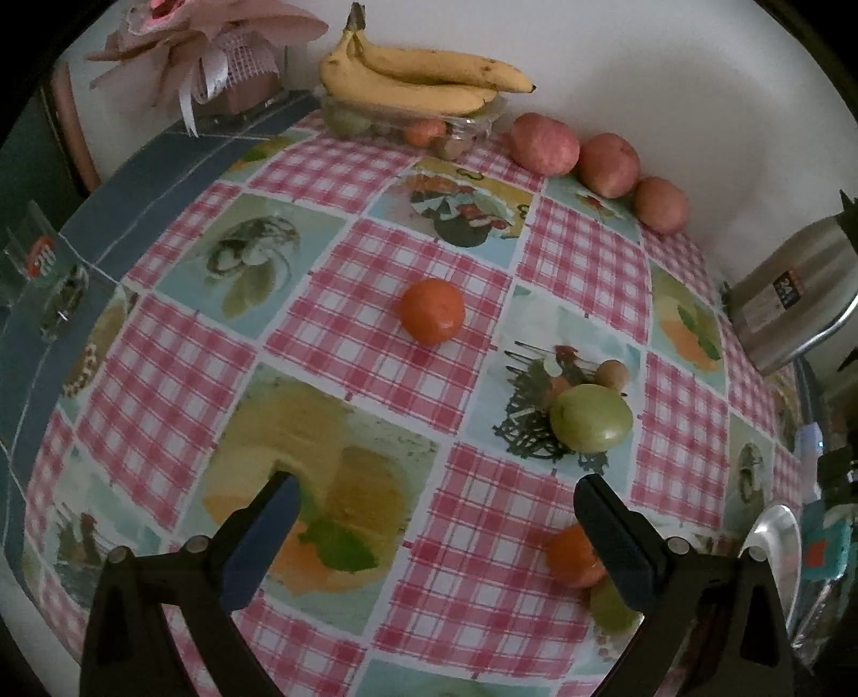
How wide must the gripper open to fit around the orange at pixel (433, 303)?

about 3.5 cm

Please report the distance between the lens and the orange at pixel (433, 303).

about 16.8 cm

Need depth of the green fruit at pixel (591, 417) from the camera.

about 15.6 cm

